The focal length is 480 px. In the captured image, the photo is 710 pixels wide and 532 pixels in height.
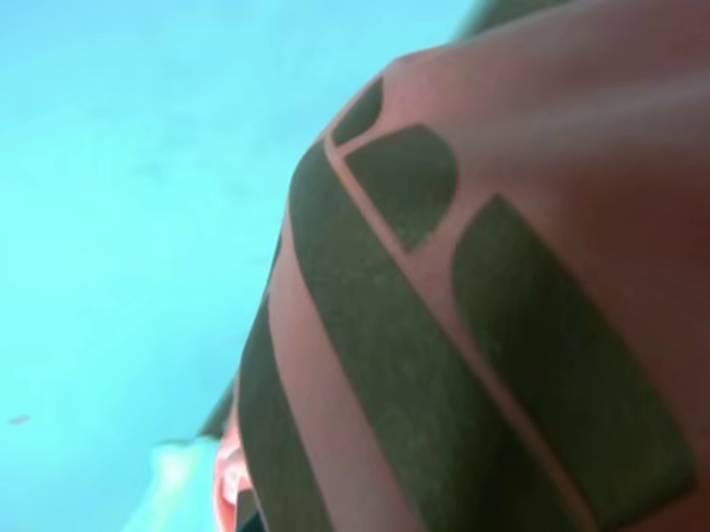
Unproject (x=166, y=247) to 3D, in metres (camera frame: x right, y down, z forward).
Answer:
(-0.143, -0.014, 0.367)

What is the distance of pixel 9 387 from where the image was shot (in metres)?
0.406

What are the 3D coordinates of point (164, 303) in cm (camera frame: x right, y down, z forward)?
(-15.7, 3.1, 40.1)

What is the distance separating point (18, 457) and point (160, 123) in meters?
0.372

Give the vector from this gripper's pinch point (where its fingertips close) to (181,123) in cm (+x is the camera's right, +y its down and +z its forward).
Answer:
(-11.3, -12.6, 21.7)

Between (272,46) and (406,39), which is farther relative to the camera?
(406,39)

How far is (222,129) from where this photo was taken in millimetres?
323

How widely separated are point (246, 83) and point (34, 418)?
1.185ft

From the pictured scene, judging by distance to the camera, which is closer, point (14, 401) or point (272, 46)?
point (272, 46)

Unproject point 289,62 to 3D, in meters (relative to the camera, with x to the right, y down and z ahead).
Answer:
(-0.042, -0.131, 0.309)

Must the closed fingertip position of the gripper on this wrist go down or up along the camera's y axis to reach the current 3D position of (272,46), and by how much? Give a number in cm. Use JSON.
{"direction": "up", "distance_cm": 17.1}

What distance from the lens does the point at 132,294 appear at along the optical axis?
0.385m

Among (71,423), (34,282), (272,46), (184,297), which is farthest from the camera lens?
(71,423)

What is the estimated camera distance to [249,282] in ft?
1.363

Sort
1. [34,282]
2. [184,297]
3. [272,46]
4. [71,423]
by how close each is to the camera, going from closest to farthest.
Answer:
[272,46], [34,282], [184,297], [71,423]

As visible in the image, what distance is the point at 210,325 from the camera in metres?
0.433

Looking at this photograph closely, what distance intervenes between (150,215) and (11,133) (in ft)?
0.305

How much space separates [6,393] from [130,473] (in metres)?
0.179

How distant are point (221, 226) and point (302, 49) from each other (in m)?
0.144

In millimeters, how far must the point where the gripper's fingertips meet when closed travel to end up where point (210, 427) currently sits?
463

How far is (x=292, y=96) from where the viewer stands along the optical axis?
0.324 metres

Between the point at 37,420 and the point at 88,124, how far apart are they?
297mm

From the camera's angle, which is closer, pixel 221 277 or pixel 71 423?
pixel 221 277

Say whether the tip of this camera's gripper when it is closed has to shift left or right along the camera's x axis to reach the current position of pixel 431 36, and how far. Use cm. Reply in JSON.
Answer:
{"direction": "right", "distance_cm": 5.1}

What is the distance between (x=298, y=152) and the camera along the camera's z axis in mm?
352

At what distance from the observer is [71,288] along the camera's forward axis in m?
0.365

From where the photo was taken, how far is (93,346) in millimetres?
406
